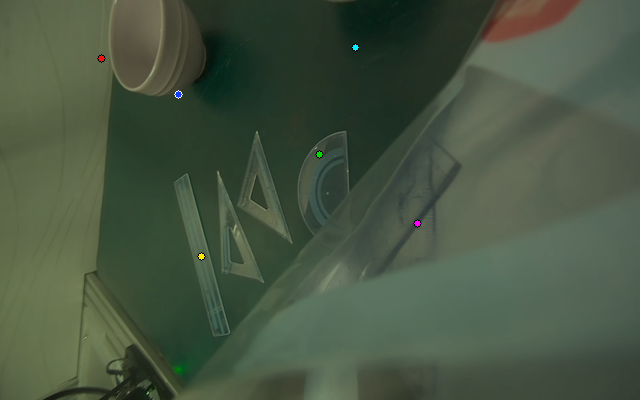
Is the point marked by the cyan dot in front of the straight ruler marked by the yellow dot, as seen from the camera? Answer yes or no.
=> yes
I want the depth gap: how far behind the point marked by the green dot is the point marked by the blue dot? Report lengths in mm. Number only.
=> 99
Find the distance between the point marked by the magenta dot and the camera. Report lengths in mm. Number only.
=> 179
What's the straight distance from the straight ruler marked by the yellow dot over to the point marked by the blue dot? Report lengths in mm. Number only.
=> 217
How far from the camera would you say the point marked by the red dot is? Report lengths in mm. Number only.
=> 388
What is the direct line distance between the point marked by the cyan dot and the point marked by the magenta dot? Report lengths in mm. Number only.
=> 152
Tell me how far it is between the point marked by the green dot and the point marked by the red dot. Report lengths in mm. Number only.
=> 459
